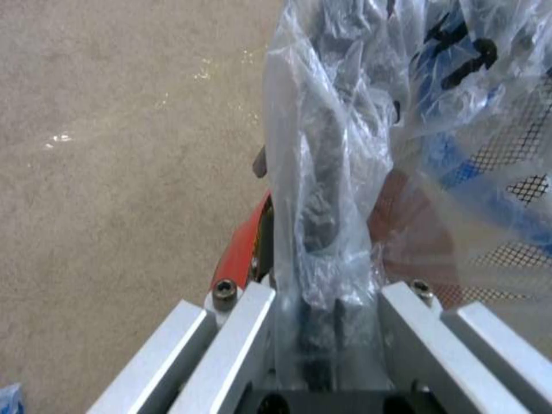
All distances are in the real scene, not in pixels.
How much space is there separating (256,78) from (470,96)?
0.541 m

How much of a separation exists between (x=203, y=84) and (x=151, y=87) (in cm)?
10.0

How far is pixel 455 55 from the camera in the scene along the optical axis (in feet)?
0.487

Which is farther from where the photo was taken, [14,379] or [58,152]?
[58,152]

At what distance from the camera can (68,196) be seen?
390mm

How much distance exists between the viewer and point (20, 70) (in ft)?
1.445

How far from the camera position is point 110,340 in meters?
0.343

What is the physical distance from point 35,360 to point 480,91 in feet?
1.460

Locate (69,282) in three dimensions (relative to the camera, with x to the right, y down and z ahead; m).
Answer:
(-0.260, 0.073, 0.351)

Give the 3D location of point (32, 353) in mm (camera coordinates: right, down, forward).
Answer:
(-272, 125, 312)

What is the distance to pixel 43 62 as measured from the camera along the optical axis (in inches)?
18.14

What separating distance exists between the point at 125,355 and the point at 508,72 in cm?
41.0

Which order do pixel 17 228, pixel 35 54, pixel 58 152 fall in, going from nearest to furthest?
pixel 17 228
pixel 58 152
pixel 35 54

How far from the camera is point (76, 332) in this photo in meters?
0.334

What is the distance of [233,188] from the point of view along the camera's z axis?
0.504m

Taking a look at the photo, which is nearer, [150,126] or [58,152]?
[58,152]

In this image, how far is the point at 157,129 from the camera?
489 millimetres
